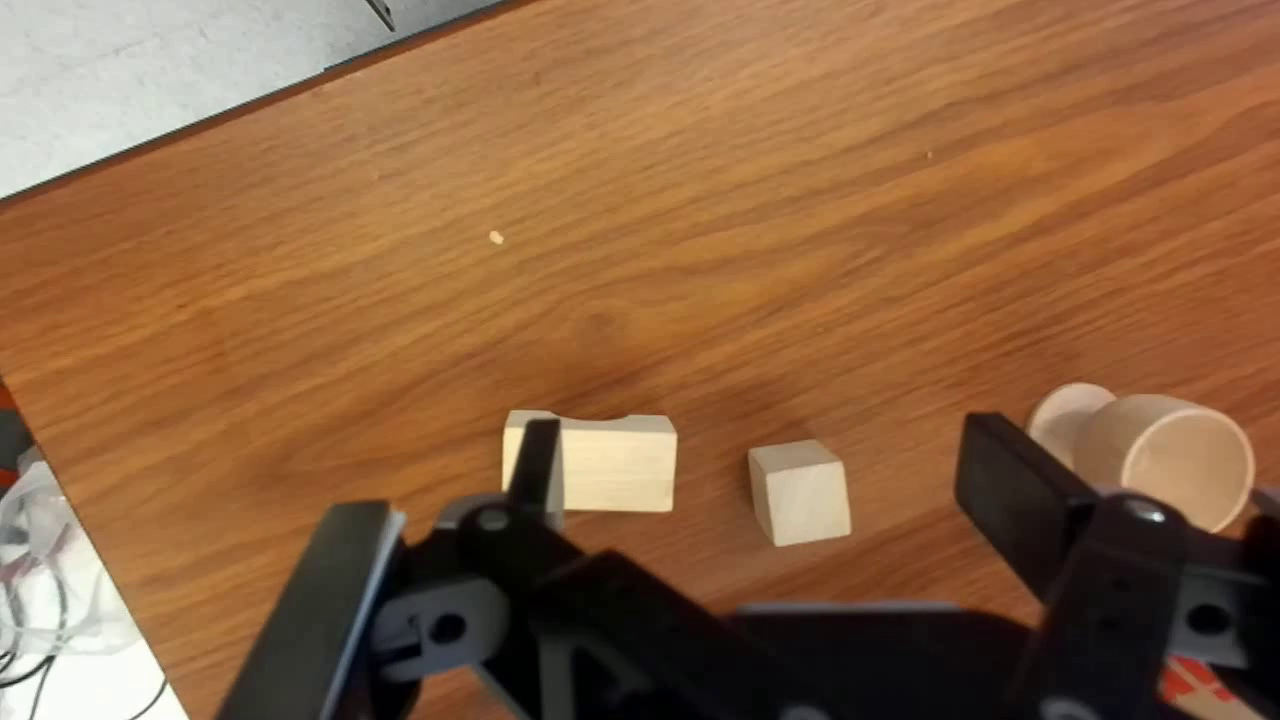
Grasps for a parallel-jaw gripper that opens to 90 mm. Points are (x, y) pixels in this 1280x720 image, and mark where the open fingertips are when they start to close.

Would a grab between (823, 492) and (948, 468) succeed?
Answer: No

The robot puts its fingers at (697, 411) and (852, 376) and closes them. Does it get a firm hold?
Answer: No

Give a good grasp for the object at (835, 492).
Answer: [[724, 492], [851, 470]]

